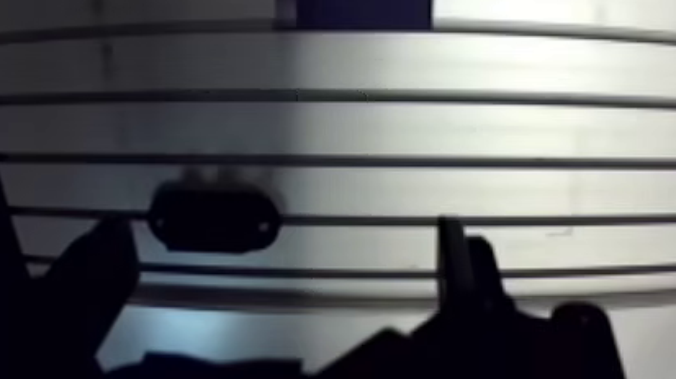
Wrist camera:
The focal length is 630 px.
What's the minimum gripper opening that fits around the low black oval holder? Tell me briefly.
Somewhere near 5.2 cm.
What's the camera depth reading for the low black oval holder? Answer in a sentence.
Its depth is about 45.4 cm.
